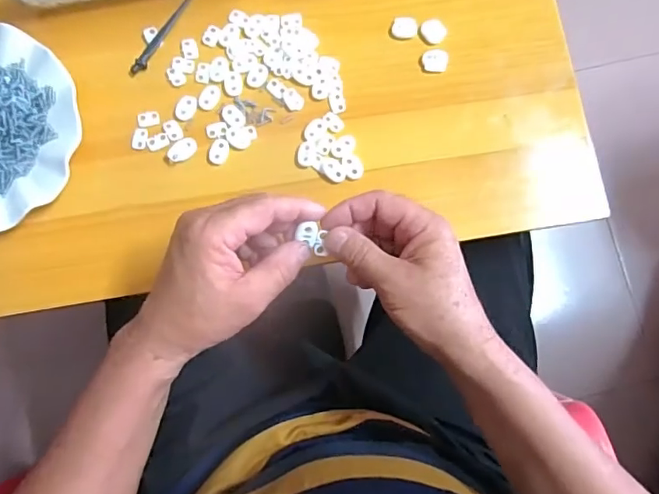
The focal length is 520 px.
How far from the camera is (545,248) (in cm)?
102.2

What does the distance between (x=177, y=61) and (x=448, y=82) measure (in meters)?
0.24

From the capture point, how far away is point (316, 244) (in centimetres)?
36.3

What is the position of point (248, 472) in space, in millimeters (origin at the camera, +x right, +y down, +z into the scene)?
(-70, 195, 446)

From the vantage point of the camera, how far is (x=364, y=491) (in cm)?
35.9

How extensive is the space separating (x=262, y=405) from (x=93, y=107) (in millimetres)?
311

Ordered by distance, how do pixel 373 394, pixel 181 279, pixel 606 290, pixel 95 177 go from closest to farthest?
pixel 181 279
pixel 95 177
pixel 373 394
pixel 606 290

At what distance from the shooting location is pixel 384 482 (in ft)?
1.23

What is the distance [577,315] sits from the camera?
100.2cm

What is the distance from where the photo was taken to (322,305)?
512 millimetres

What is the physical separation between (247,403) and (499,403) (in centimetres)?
25.2

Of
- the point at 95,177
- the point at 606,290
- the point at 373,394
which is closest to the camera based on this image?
the point at 95,177

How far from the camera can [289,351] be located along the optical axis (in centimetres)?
50.7

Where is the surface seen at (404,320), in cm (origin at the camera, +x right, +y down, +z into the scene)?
(4.9, 4.8, 33.4)

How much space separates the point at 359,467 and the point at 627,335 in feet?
2.53

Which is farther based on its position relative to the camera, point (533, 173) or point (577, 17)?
point (577, 17)

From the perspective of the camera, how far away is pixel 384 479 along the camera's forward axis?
37.9 cm

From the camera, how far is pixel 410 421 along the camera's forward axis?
19.25 inches

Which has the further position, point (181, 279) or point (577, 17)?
point (577, 17)

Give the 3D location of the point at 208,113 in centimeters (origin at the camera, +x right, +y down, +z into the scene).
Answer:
(-10.7, -11.8, 45.5)

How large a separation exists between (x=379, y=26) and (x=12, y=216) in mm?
355

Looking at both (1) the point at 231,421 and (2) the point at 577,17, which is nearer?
(1) the point at 231,421

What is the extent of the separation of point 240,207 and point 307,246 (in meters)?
0.06
